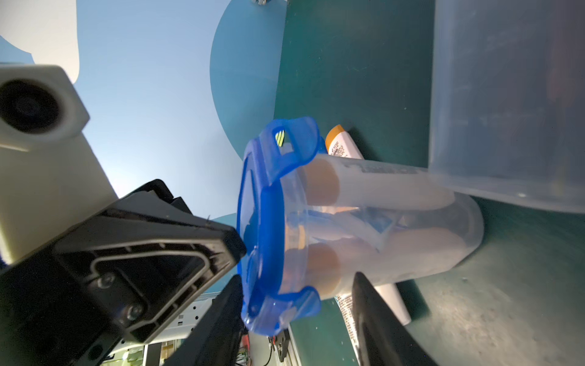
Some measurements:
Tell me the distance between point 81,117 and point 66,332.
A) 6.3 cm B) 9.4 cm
B

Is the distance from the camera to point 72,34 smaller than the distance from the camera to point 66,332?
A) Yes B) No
B

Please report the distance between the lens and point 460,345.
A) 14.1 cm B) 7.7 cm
A

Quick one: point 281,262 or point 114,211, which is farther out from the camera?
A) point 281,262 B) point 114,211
B

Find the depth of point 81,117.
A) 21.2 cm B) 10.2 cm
B

